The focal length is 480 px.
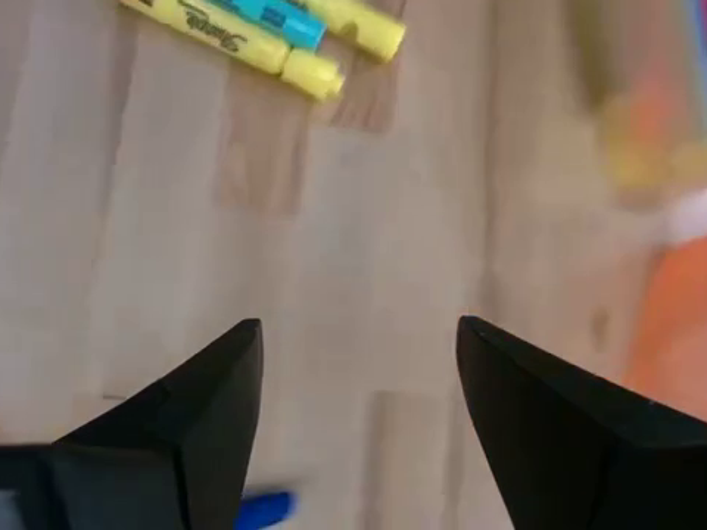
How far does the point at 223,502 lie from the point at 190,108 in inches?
7.73

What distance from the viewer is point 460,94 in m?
0.265

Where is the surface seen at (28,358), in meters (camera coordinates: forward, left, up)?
(0.194, 0.138, -0.040)

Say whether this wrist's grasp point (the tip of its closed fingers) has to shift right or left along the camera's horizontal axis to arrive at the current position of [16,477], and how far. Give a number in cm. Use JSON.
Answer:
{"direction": "left", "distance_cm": 2.9}

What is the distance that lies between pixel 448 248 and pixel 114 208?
0.537 ft

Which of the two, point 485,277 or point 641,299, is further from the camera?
point 641,299

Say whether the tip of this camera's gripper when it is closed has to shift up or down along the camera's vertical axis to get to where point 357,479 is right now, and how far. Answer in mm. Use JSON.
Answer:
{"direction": "down", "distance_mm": 83}

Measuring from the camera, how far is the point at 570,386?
0.244ft

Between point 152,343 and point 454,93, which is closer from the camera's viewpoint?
point 152,343

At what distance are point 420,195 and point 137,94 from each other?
0.482 ft

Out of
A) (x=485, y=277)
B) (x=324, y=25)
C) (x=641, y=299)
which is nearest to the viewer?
(x=324, y=25)

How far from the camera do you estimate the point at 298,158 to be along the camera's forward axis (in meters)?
0.237

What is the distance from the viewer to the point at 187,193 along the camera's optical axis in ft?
0.722

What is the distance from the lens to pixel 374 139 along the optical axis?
249 millimetres

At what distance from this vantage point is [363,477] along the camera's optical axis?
227mm

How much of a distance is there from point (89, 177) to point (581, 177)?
0.849 feet

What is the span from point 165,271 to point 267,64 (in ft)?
0.358

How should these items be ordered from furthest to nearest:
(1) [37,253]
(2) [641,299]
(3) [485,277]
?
1. (2) [641,299]
2. (3) [485,277]
3. (1) [37,253]

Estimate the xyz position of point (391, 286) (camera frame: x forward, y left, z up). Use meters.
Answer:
(0.242, -0.018, -0.011)

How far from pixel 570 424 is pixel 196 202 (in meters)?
0.191

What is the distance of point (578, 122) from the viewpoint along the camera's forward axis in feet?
0.931

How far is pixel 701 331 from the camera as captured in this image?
0.276 m

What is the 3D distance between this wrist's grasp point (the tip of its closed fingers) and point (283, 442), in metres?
0.131

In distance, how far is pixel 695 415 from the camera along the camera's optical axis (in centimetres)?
26.9

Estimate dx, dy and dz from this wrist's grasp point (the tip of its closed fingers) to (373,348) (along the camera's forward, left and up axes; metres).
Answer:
(0.126, -0.005, -0.022)

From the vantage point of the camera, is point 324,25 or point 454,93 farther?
point 454,93

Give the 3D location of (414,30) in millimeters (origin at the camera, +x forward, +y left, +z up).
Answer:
(263, -33, 128)
